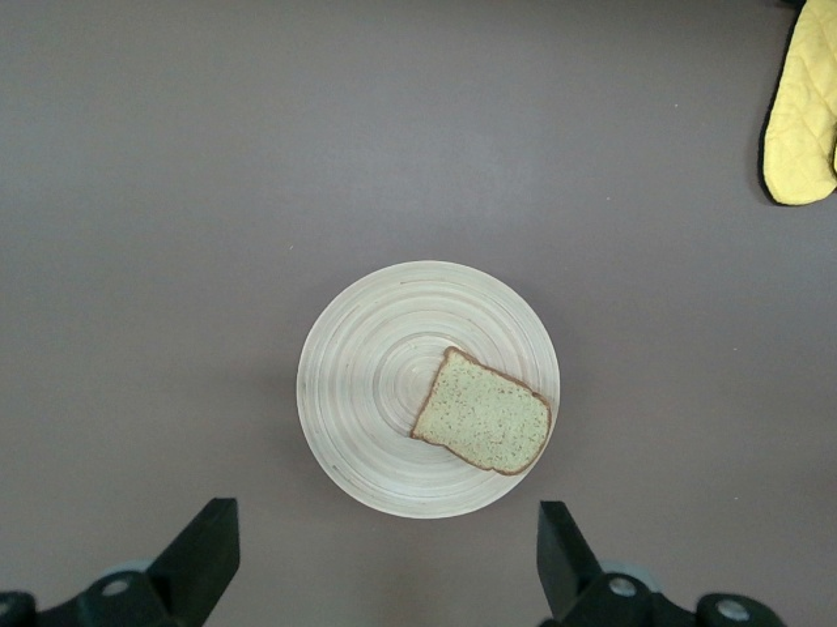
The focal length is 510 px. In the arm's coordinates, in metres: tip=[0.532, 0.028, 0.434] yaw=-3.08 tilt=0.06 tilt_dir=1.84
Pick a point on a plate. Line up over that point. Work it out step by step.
Plate: pixel (379, 392)
Going straight down, the gripper lands at: (409, 319)
Offset right in the picture: about -0.036 m
Offset up in the picture: about -0.086 m
Picture right, in the arm's axes = (cos(yaw), sin(yaw)) = (cos(-3.08), sin(-3.08)) = (-0.998, -0.062)
Picture up, in the arm's axes = (-sin(yaw), cos(yaw)) = (0.062, -0.998)
Move = offset right * picture right + offset up * picture up = -0.036 * (-0.998, -0.062) + (-0.086) * (0.062, -0.998) = (0.031, 0.088) m
Target = tip + move = (0.532, 0.028) + (0.031, 0.088) = (0.563, 0.116) m
Distance to move = sqrt(0.031^2 + 0.088^2) = 0.093 m
Lined up already (within 0.02 m)? 0.093 >= 0.02, so no
